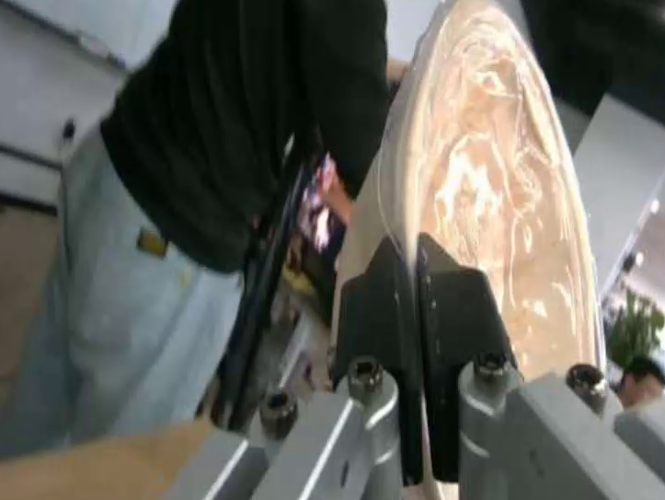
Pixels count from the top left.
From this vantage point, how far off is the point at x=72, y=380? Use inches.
33.4 in

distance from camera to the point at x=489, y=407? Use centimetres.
9.0 cm

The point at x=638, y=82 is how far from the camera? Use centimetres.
430.1 cm

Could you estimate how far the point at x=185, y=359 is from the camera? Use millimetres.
848 mm

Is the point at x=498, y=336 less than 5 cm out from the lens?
no

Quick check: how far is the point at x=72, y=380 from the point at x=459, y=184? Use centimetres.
85.9 cm

